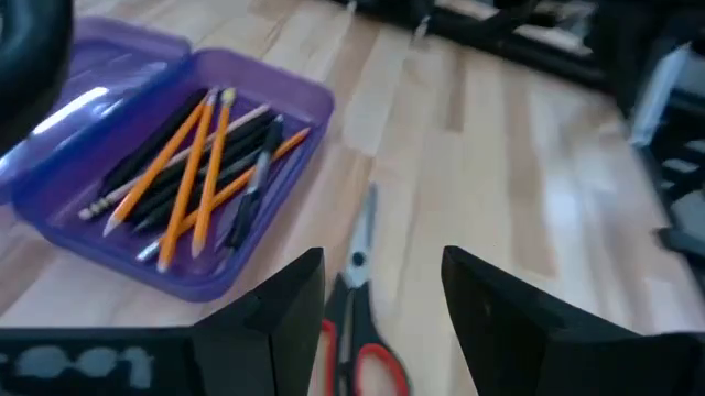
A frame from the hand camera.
**Question:** In the wrist camera's image, what's the vertical gap between the scissors and the gripper's pointing direction (centimetres)?
**Answer:** 10.5 centimeters down

**Question:** What's the fingertip-to-target distance if the target is the black pen located at x=248, y=209 (centimetres)?
**Answer:** about 17.6 centimeters

**Question:** How distant is the orange pencil located at x=228, y=94 from the gripper fingertips (centimetres)?
**Answer:** about 28.6 centimeters

